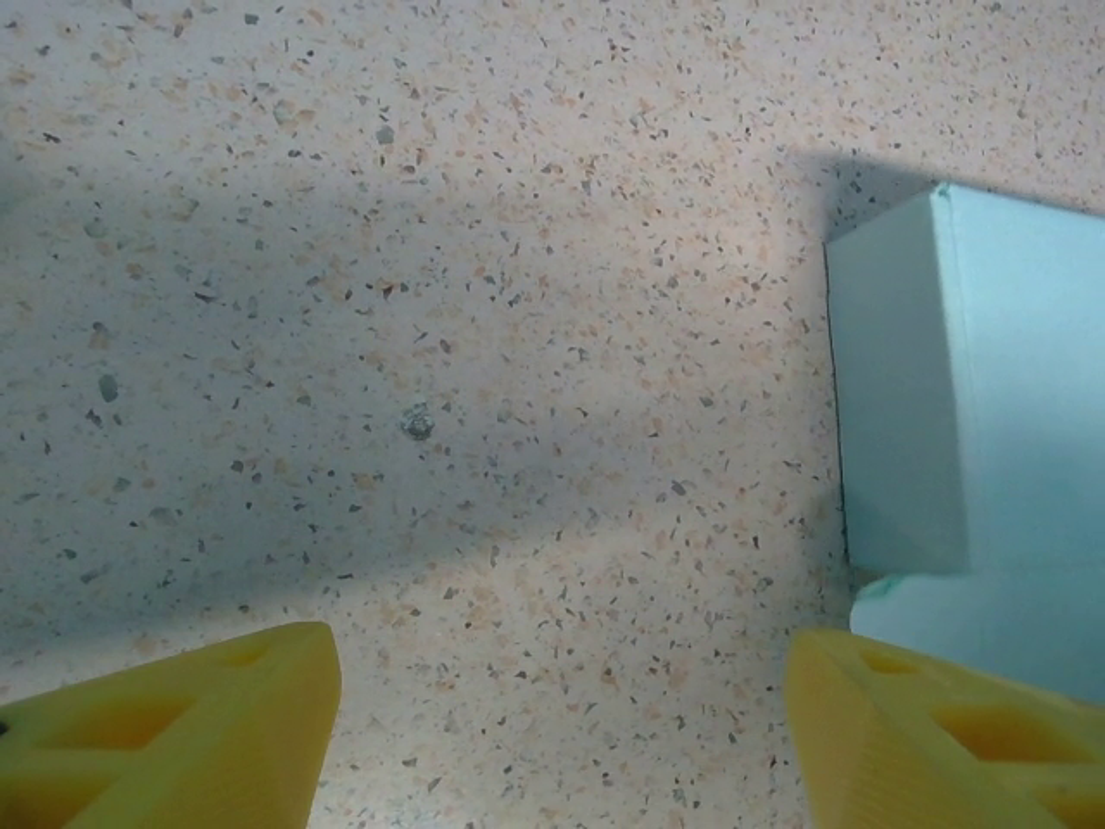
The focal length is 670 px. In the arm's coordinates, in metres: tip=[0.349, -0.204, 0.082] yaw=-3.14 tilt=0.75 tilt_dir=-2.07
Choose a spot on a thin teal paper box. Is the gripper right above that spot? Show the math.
Thin teal paper box: pixel (969, 294)
Spot straight below the gripper: (442, 606)
Gap right in the image ≈ 0.127 m
Gap up in the image ≈ 0.079 m
Image right, in the arm's axes = (cos(yaw), sin(yaw)) = (cos(-3.14), sin(-3.14)) = (-1.000, -0.002)
Image up, in the arm's axes = (-sin(yaw), cos(yaw)) = (0.002, -1.000)
Move = gap right · image right + gap up · image up = 0.127 · (-1.000, -0.002) + 0.079 · (0.002, -1.000) = (-0.127, -0.079) m
Goal = tip + move = (0.349, -0.204) + (-0.127, -0.079) = (0.222, -0.283) m
Distance to move = √((-0.127)² + (-0.079)²) = 0.150 m
Lined up (within 0.02 m)? 0.150 ≥ 0.02, so no
